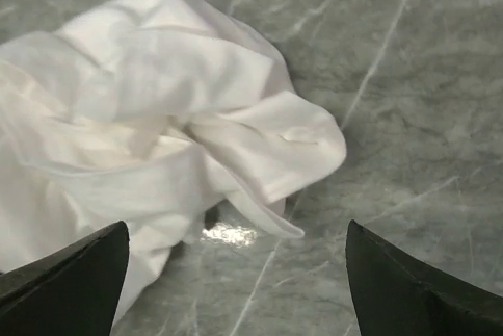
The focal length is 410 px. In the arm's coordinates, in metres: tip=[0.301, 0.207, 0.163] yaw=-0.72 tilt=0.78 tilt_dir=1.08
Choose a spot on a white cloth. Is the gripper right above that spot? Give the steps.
White cloth: pixel (150, 112)
Where the gripper would land: (278, 195)
Gap right in the picture ≈ -0.066 m
Gap up in the picture ≈ 0.048 m
Picture right, in the arm's axes = (cos(yaw), sin(yaw)) = (cos(-0.72), sin(-0.72)) = (0.752, -0.659)
Picture up, in the arm's axes = (-sin(yaw), cos(yaw)) = (0.659, 0.752)
Move = gap right · picture right + gap up · picture up = -0.066 · (0.752, -0.659) + 0.048 · (0.659, 0.752) = (-0.018, 0.080) m
Goal = tip + move = (0.301, 0.207) + (-0.018, 0.080) = (0.283, 0.287) m
Length of the move = √((-0.018)² + 0.080²) = 0.082 m
Lined up (within 0.02 m)? 0.082 ≥ 0.02, so no
